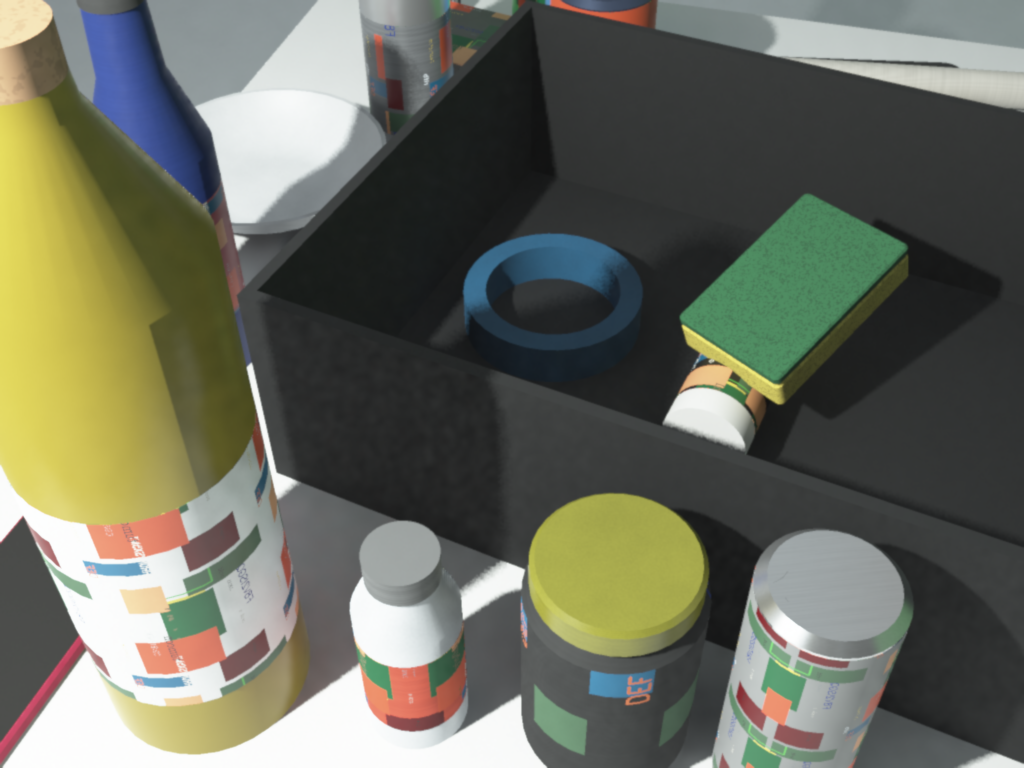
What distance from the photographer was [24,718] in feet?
1.665

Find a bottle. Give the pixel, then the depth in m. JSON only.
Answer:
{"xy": [409, 637], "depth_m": 0.449}

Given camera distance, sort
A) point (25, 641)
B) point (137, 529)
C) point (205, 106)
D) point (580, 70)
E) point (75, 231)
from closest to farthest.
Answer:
point (75, 231) < point (137, 529) < point (25, 641) < point (580, 70) < point (205, 106)

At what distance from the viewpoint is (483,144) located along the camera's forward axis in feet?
2.330

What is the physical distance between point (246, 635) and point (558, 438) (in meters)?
0.146

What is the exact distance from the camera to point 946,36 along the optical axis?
2.236m

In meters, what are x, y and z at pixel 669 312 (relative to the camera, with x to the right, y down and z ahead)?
(0.091, -0.041, 0.694)

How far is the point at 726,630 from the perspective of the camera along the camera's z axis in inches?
20.82

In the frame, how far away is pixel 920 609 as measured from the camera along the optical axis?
1.521 ft

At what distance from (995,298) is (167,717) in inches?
20.09

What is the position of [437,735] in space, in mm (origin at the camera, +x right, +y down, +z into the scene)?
(-31, 147, 500)

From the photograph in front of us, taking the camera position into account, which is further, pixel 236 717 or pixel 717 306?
pixel 717 306

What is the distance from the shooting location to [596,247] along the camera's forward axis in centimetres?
69.9

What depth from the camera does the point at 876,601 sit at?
0.395 m

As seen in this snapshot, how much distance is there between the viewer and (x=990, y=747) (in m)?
0.500

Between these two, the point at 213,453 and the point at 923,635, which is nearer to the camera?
the point at 213,453

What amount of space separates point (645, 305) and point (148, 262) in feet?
1.305

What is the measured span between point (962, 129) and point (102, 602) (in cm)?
49.4
